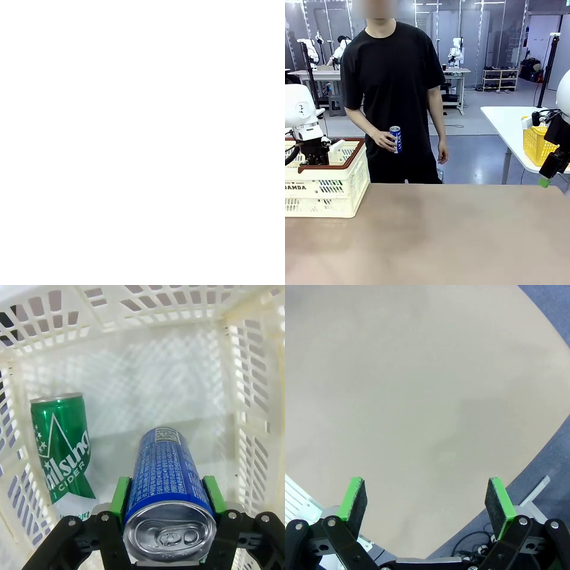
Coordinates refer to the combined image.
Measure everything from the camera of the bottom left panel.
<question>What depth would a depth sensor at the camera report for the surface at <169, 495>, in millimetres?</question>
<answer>Roughly 103 mm</answer>
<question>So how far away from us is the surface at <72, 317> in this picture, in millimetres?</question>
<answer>Roughly 135 mm</answer>
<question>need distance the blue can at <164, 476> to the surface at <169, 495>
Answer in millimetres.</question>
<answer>Roughly 21 mm</answer>
